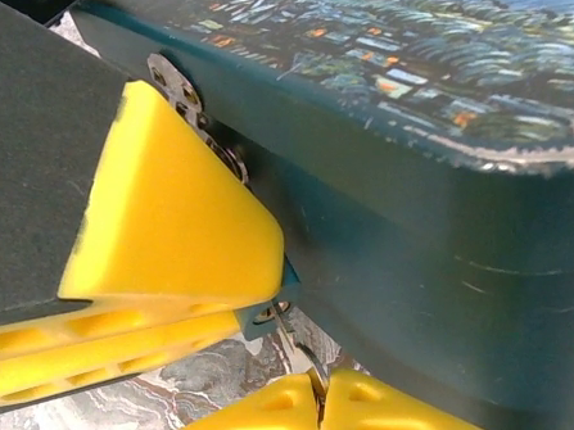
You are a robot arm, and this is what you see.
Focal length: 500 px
Compare the depth of the key located at (312, 362) and the spot at pixel (417, 220); which is closer to the camera? Return JSON.

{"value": "spot at pixel (417, 220)"}

Tell me the distance between the camera and the spot at pixel (392, 265). Report lengths in metres. Return JSON.

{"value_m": 0.086}

Tell me how far into the scene the spot at pixel (123, 112) sits, measured from the camera. Report lengths in metres. Return JSON.

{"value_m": 0.074}

What is the distance between the camera and the spot at pixel (347, 371) (metres)? Return JSON.

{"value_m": 0.091}

Guess how far the spot at pixel (147, 402) is from the lens. Report lengths in metres. Return JSON.

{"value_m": 0.179}

How far into the scene is the spot at pixel (408, 222), counting from the camera (metres)? Return JSON.

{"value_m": 0.067}

Q: distance between the key located at (312, 362) and the spot at pixel (417, 220) (metres)? Return JSON.

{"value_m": 0.102}

